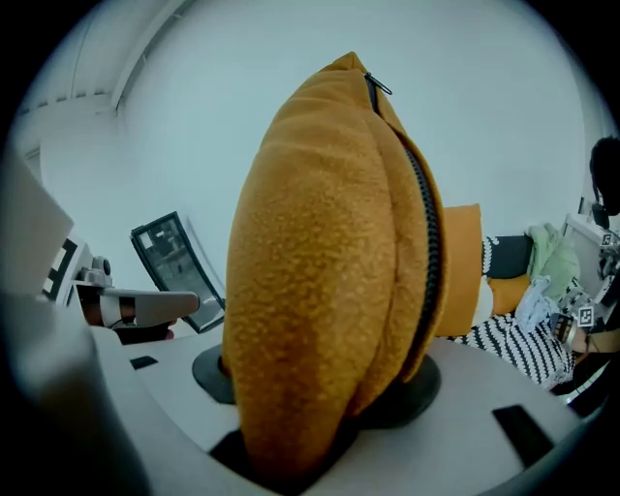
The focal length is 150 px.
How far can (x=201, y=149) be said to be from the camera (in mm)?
628

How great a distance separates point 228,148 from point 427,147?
0.889 meters

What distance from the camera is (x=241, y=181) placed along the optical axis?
67.1 centimetres

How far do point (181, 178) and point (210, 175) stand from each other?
329 mm

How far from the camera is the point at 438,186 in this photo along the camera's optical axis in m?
0.449

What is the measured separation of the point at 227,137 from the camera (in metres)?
0.568

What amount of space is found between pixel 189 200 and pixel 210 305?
2.966 feet

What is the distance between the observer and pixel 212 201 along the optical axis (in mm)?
781

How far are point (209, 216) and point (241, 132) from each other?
0.571m

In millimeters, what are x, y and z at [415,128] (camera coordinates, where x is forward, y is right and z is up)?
(380, 378, 442)

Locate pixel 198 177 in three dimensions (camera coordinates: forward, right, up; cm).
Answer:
(72.4, -70.8, 44.2)

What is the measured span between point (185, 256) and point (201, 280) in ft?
0.781

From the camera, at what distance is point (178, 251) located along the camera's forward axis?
2.871 feet

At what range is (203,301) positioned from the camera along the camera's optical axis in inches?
42.11

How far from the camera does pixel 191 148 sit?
63.6 cm

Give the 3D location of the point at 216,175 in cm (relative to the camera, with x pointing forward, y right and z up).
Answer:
(69.0, -53.7, 41.1)

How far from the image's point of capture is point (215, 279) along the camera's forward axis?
1192 millimetres
